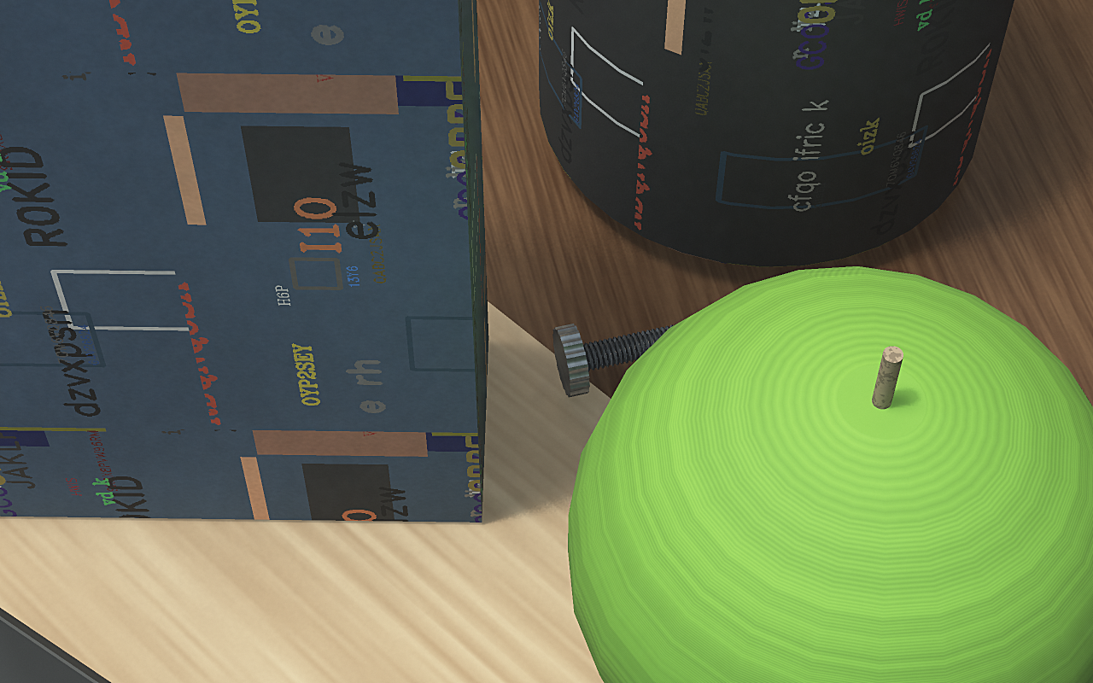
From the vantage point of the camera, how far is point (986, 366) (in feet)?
0.848

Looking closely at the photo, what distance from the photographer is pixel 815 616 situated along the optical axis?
245 mm

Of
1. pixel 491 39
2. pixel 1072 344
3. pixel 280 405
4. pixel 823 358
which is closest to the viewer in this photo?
pixel 823 358

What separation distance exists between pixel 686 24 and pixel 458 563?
3.63 inches

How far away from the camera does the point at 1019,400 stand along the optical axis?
0.843 feet

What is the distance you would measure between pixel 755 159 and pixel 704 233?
22 millimetres

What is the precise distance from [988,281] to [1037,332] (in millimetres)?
13

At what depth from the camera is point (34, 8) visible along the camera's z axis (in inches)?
9.12

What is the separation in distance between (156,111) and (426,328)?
0.054 m

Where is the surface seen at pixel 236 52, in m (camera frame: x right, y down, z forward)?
(-0.037, -0.034, 0.237)

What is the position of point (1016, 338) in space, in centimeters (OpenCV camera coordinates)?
(6.2, 0.0, 26.7)

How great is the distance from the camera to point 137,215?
0.262 meters

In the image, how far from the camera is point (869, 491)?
0.247 meters

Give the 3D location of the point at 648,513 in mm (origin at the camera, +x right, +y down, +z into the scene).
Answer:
(13, 22, 257)

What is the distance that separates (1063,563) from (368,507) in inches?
4.60

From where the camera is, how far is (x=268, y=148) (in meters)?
0.251

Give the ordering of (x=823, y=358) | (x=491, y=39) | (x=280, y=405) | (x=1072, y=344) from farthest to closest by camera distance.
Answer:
(x=491, y=39) → (x=1072, y=344) → (x=280, y=405) → (x=823, y=358)

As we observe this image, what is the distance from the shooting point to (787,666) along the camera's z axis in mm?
247

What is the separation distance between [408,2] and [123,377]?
89 millimetres

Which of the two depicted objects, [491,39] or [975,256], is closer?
[975,256]

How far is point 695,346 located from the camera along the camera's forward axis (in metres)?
0.268
